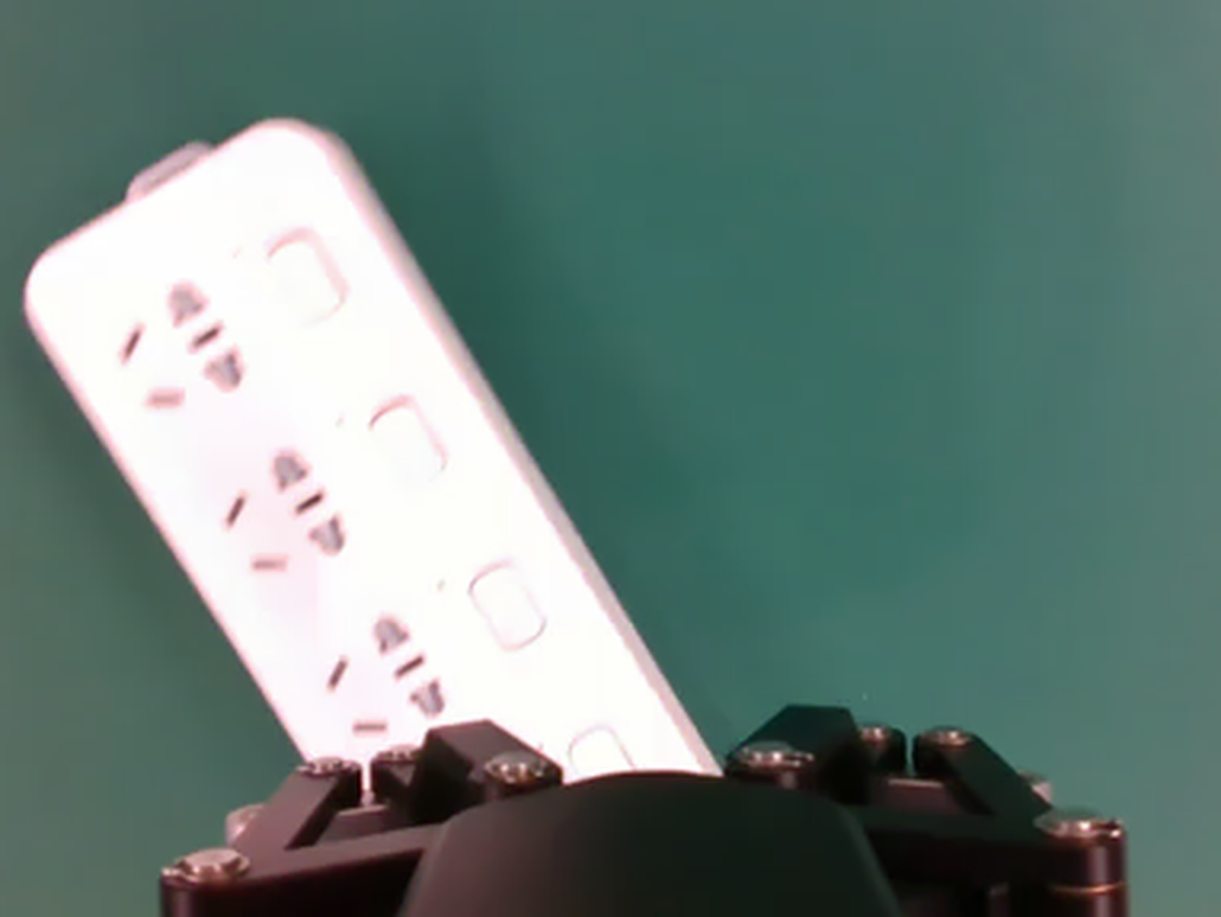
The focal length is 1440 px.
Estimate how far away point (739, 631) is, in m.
0.34
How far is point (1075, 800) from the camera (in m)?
0.35
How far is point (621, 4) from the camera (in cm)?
33.5
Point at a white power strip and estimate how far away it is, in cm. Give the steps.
Location: (238, 321)
Endpoints: (208, 603), (507, 424)
Span in pixels = √((507 - 208)² + (603 - 424)²) = 348 px
Real span ≈ 7.7 cm
Depth = focal length × real span / span in pixels = 1440 × 7.7 / 348 = 31.9 cm
